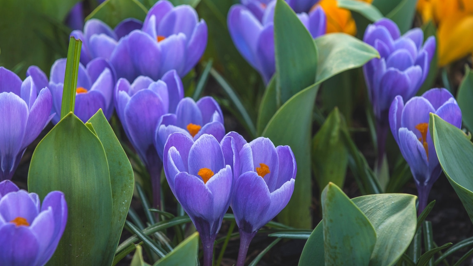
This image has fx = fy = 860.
Along the camera's viewing axis, the orange pistil near column 423, row 134 is 555 mm out.
The broad green leaf near column 292, row 52 sits deeper in the scene than the purple crocus flower near column 199, row 187, by 116 mm.
The z-distance from the camera to point column 167, row 124 is 547 mm.
Between point column 3, row 24 and point column 166, row 43, the nearer to the camera turns out to be point column 166, row 43.
The z-distance from the camera to point column 470, row 161 is 534 mm.
The Euclidean distance from the broad green leaf near column 292, row 52 to point column 470, row 161 measures 144 mm.
The 3D distance between the orange pistil near column 423, row 134 and the purple crocus flower near column 199, row 187 comes to 162 mm.
